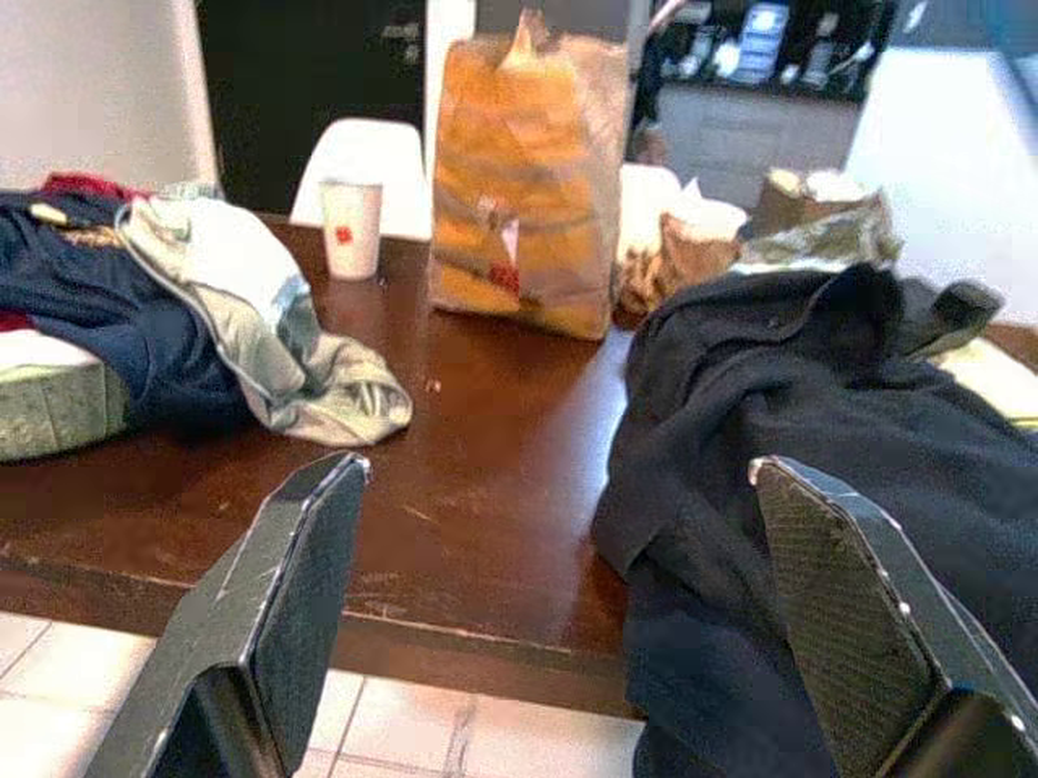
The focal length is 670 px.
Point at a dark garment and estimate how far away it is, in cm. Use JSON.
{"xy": [754, 365], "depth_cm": 36.0}
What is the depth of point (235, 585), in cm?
7.6
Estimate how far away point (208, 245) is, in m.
0.434
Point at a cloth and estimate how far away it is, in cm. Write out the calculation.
Pixel: (315, 384)
Opposite edges: (152, 198), (368, 443)
Size in pixels = sqrt((368 - 152)^2 + (443 - 198)^2) = 327 px
True size: about 22.3 cm
Distance from the camera = focal length * true size / size in pixels = 670 * 22.3 / 327 = 45.7 cm
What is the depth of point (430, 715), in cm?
100.0
